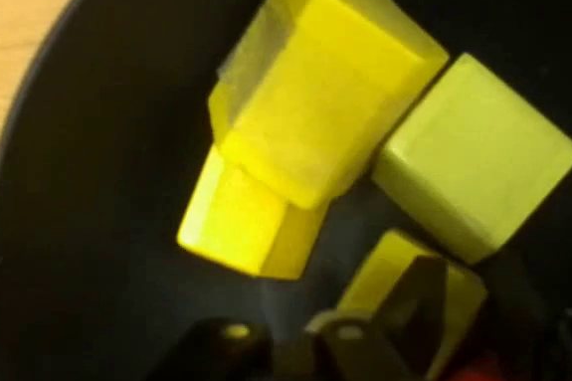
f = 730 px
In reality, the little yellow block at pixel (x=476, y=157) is 3 cm wide.
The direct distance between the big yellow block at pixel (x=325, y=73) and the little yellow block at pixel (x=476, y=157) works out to 4 cm.
